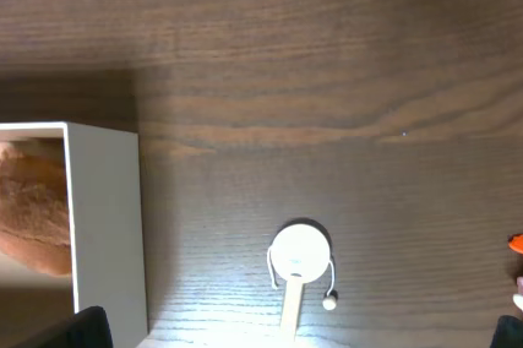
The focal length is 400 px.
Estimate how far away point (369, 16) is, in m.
0.331
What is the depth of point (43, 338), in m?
0.077
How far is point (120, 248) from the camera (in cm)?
32.5
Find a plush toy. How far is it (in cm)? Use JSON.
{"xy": [22, 212], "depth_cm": 27.5}
